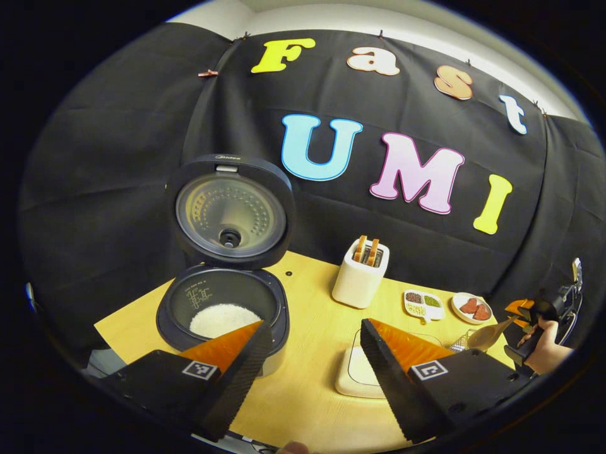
Of the spot at pixel (355, 334) and the spot at pixel (411, 229), is the latter farther from the camera? (Y/N)
Y
What's the z-distance of the spot at pixel (358, 283) from the camera? Tell me briefly.
I'd estimate 518mm.
What's the depth of the rice cooker @ (222, 309) in this frame? Tell me briefly.
The camera is 399mm from the rice cooker @ (222, 309).
For this image, is the camera closer to the spot at pixel (428, 178) or not, when compared with the spot at pixel (269, 113)? (Y/N)
Y
